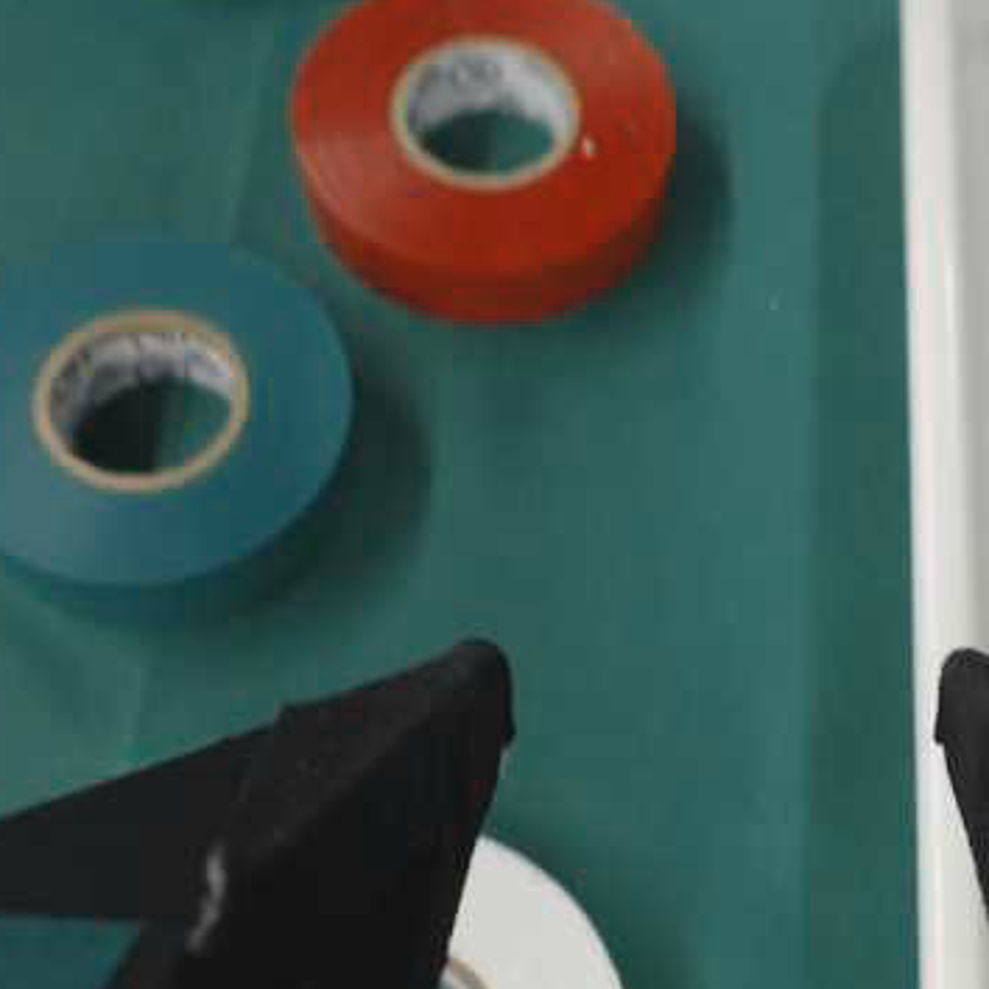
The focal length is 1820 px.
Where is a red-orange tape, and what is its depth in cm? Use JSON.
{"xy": [521, 244], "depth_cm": 33.9}
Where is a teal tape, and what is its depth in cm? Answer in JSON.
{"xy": [115, 319], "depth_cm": 32.4}
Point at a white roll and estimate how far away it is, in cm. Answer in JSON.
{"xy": [532, 976], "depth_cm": 28.2}
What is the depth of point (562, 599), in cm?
33.0
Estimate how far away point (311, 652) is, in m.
0.321
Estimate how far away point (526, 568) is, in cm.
33.2
